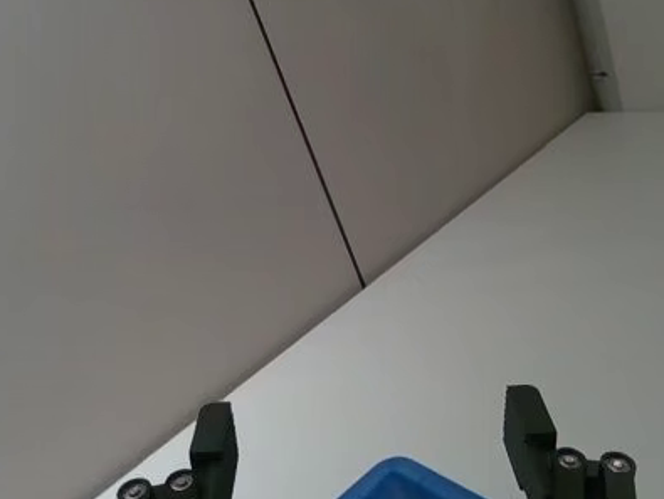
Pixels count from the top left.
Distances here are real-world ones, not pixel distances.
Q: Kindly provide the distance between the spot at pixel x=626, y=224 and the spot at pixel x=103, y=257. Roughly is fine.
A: 44 centimeters
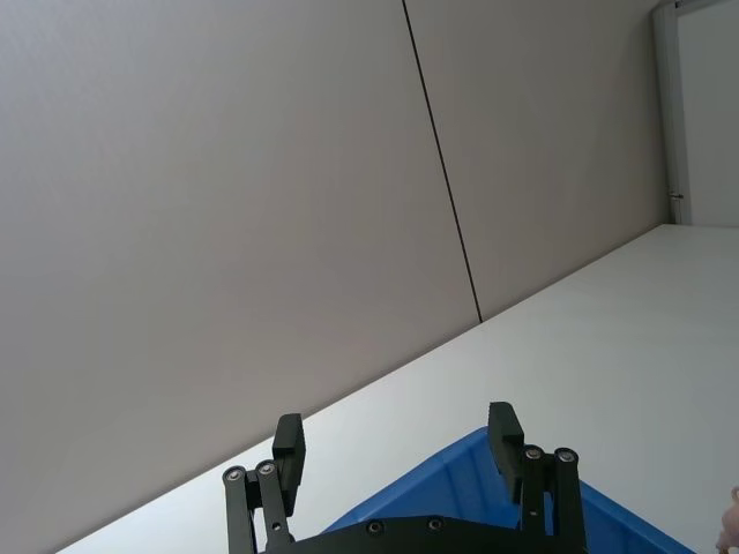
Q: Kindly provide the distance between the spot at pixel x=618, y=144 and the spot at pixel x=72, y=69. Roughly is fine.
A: 72 centimeters
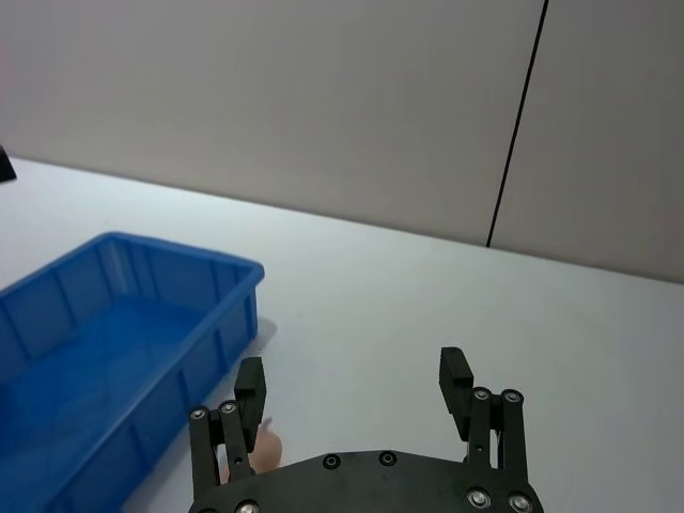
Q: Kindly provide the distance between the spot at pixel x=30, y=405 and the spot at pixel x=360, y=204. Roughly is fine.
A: 43 centimeters
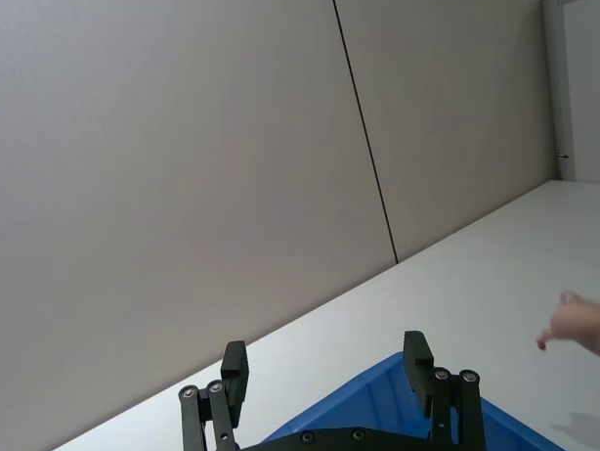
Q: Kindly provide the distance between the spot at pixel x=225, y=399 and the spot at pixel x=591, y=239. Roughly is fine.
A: 60 centimeters
